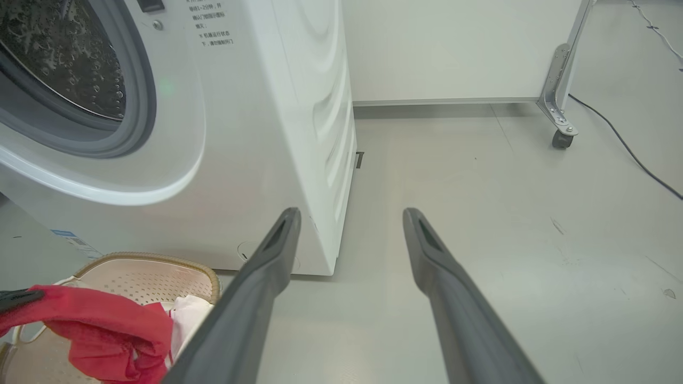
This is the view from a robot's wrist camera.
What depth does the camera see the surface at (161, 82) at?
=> Approximately 26.6 cm.
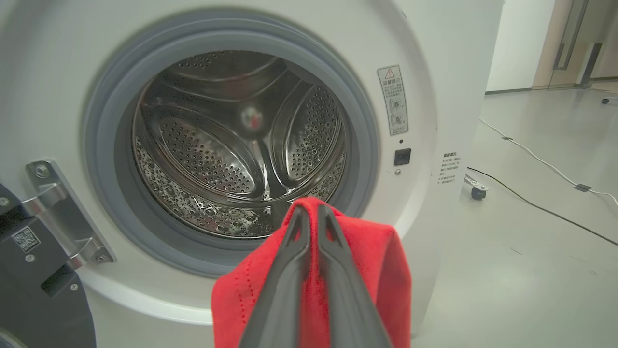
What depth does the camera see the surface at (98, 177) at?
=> Approximately 23.3 cm.
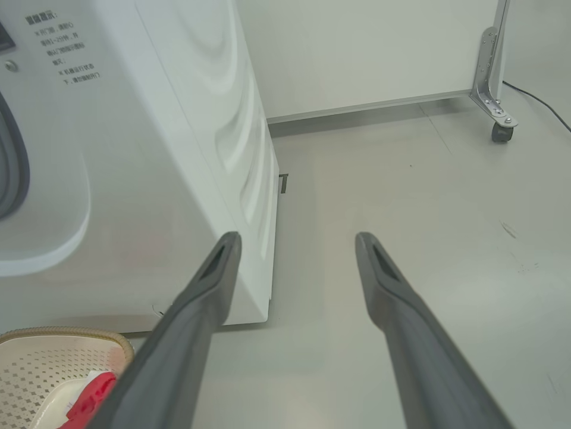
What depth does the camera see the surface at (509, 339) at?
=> Approximately 40.1 cm.
